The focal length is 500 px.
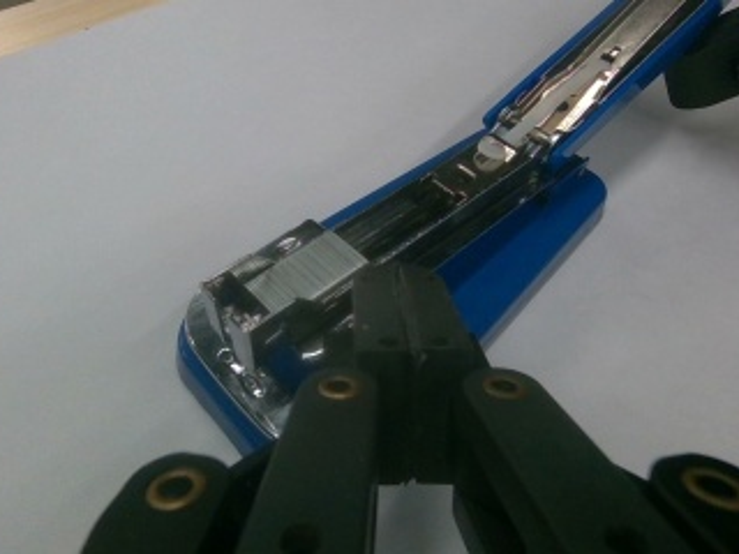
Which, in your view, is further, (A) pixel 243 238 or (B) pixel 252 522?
(A) pixel 243 238

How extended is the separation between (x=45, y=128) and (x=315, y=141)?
0.332 ft

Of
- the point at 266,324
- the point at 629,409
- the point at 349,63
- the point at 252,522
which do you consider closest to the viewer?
the point at 252,522

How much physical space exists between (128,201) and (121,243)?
0.018m

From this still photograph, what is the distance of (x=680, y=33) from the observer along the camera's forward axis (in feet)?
0.545

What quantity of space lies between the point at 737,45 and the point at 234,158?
0.172 m

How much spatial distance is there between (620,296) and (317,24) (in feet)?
0.599

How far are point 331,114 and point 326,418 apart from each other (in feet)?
0.503

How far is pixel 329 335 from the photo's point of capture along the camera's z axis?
9.1cm

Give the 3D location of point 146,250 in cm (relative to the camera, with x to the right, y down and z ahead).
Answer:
(-6.7, -0.8, 14.7)

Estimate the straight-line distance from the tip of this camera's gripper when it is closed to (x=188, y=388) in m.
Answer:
0.053

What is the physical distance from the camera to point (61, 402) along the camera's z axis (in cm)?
11.7

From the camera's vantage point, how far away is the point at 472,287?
132mm

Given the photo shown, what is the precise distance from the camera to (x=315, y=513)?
0.164ft

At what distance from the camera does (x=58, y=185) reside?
0.162 metres

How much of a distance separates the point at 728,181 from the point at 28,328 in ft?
0.748

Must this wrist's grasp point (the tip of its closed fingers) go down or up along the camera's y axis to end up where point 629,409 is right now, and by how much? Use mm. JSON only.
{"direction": "down", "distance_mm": 25}

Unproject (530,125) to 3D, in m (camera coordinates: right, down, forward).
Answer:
(0.045, -0.042, 0.142)

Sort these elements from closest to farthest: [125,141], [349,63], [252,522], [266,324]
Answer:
1. [252,522]
2. [266,324]
3. [125,141]
4. [349,63]

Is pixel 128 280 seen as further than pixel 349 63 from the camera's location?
No

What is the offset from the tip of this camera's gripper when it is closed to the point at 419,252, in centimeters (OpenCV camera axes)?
(0.8, -1.3, 0.4)

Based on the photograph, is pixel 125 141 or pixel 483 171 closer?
pixel 483 171

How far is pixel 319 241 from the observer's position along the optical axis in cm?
10.8

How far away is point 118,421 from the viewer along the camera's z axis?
0.376 feet

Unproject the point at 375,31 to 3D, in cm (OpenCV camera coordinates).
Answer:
(0.2, -11.6, 23.5)

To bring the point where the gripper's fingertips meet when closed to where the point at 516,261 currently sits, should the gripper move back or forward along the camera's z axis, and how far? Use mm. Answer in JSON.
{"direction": "forward", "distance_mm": 25}

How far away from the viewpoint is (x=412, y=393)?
0.075m
